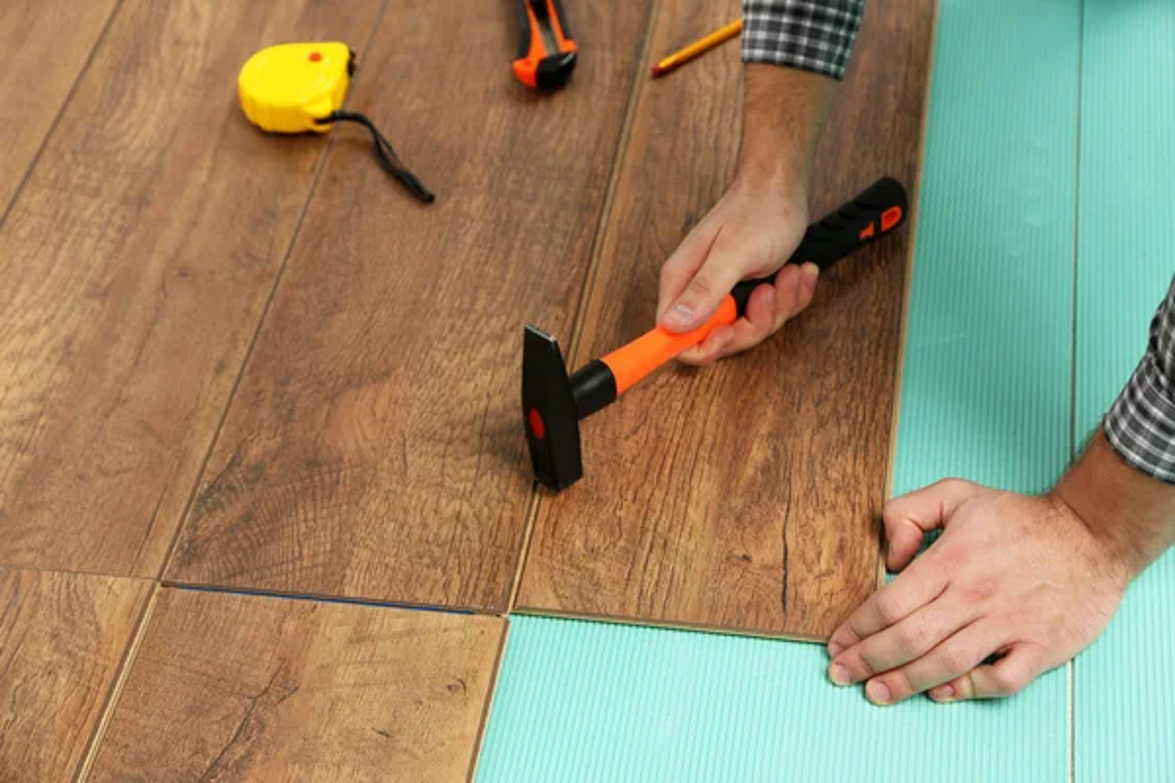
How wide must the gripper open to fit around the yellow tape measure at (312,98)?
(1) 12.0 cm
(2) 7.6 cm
(2) 7.6 cm
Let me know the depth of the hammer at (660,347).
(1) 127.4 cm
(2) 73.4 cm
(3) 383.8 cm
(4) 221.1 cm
(1) 127.4 cm
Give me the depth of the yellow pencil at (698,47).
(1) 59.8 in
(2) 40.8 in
(1) 59.8 in
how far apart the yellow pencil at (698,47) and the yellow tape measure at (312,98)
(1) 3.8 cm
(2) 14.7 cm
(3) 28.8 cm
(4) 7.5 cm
(3) 28.8 cm
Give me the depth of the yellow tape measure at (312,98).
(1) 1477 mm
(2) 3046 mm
(1) 1477 mm
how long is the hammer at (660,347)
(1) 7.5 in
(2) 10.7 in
(2) 10.7 in
